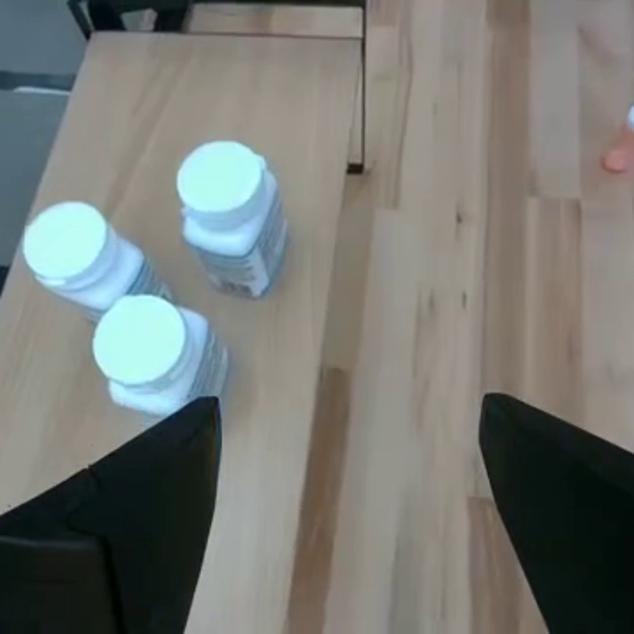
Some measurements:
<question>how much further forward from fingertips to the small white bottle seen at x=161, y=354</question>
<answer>0.116 meters.</answer>
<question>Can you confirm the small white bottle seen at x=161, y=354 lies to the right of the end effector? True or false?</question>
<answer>False.</answer>
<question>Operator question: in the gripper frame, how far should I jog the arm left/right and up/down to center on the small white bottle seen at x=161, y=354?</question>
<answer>Left by 0.066 meters and down by 0.035 meters.</answer>
